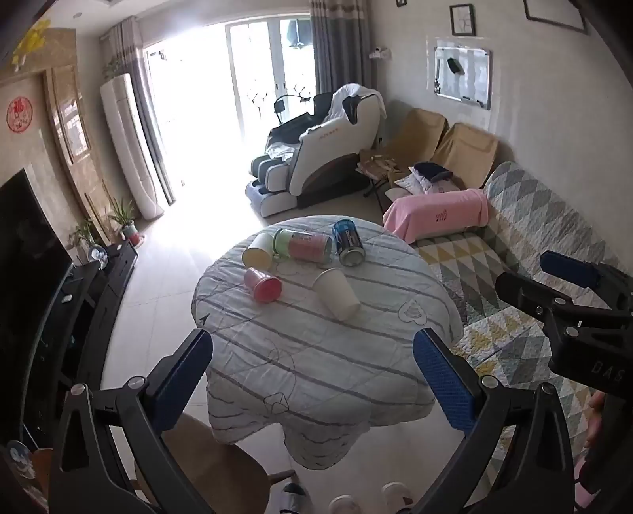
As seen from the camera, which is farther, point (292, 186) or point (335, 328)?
point (292, 186)

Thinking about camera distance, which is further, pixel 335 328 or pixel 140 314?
pixel 140 314

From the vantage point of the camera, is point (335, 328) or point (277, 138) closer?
point (335, 328)

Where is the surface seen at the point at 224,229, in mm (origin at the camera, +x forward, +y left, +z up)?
(2045, 764, 271)

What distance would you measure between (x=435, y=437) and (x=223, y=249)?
186.6 centimetres

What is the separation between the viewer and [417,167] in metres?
1.43

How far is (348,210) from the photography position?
2.10 meters

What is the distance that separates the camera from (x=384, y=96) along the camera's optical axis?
88.76 inches

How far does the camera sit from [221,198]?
8.161 ft

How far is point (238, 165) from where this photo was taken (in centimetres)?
290.5

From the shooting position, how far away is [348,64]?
2.06m

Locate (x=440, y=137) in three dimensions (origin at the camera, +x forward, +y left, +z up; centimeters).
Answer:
(153.8, -101.0, 96.6)

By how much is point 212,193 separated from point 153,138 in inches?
39.77

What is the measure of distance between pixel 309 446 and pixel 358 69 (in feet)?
10.16

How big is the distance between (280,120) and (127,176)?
5.743ft

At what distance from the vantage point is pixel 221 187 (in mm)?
2717

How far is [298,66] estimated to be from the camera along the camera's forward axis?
2.20m
